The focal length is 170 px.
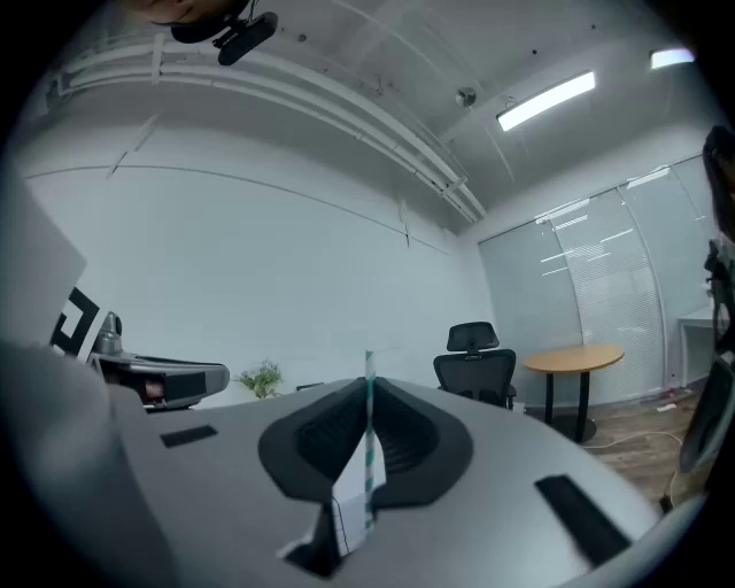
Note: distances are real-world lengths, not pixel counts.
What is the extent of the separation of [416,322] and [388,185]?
1.637m

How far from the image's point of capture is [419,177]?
1662 millimetres

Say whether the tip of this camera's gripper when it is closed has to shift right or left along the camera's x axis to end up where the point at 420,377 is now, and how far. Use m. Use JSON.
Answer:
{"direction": "right", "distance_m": 0.456}

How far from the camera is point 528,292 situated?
182.9 centimetres

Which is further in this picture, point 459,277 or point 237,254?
point 459,277

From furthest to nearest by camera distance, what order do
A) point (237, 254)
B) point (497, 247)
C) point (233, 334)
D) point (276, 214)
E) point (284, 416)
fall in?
1. point (497, 247)
2. point (276, 214)
3. point (237, 254)
4. point (233, 334)
5. point (284, 416)

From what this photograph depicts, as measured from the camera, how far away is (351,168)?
1.599 metres

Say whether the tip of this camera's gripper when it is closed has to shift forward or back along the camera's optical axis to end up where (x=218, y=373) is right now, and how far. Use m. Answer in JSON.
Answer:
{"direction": "forward", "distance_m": 0.029}

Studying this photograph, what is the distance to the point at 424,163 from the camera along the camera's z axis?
1525mm

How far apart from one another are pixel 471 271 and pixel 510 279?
60.4 centimetres

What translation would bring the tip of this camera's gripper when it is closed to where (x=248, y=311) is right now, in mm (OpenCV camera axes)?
(-618, 44, 680)

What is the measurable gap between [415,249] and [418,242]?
146 millimetres

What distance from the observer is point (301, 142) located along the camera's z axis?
125.9cm

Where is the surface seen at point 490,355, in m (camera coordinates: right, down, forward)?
(0.742, 0.383, 0.903)

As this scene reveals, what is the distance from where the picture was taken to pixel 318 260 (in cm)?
110.2

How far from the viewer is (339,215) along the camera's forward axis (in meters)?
1.297

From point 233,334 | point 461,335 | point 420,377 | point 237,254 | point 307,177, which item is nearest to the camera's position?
point 233,334

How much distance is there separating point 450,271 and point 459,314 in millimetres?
580

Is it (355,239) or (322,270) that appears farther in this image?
(355,239)

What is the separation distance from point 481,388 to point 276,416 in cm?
134.3

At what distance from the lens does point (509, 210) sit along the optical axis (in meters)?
2.048

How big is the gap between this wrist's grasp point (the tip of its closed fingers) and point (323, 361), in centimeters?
95.9

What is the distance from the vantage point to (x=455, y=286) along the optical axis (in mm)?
2185

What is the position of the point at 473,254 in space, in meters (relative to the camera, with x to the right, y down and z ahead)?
(1.649, -0.615, 2.480)

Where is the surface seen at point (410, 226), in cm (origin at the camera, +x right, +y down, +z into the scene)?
(46.7, -76.0, 188.6)

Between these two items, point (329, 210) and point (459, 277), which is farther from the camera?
point (459, 277)

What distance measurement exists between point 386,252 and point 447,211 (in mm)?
2121
